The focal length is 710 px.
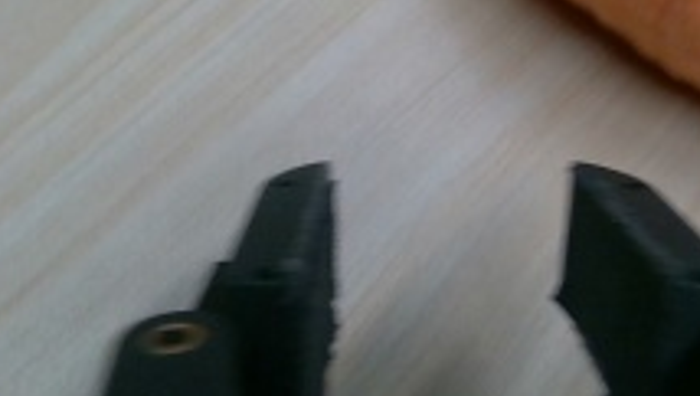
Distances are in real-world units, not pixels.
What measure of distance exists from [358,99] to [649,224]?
0.276 feet

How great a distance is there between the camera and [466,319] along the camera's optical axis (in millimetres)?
132

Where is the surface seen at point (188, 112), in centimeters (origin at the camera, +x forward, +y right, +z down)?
(15.1, -3.4, -1.8)

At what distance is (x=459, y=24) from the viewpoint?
0.164 m

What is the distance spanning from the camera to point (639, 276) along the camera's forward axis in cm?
7.6

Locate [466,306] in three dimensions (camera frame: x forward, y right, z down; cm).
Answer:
(13.3, 2.2, 2.0)

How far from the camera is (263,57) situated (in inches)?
6.24

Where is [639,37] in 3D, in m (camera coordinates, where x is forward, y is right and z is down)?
(0.141, 0.059, -0.033)

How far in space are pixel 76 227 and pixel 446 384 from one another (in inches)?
2.97

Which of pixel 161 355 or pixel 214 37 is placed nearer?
pixel 161 355

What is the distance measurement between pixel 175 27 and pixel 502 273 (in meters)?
0.090

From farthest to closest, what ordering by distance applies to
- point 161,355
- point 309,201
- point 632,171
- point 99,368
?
1. point 632,171
2. point 99,368
3. point 309,201
4. point 161,355

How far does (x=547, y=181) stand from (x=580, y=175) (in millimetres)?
53

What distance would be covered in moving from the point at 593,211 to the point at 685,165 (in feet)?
0.239

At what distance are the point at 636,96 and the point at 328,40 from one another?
7.1 cm

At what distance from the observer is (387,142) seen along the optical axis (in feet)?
0.489

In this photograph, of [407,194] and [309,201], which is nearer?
[309,201]

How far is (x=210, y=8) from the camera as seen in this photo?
165 mm

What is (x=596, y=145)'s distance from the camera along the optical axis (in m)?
0.150

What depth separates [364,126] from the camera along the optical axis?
5.93 inches

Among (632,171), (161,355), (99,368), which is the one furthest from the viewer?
(632,171)

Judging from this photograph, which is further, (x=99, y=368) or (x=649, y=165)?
(x=649, y=165)

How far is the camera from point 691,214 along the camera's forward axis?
0.466 ft
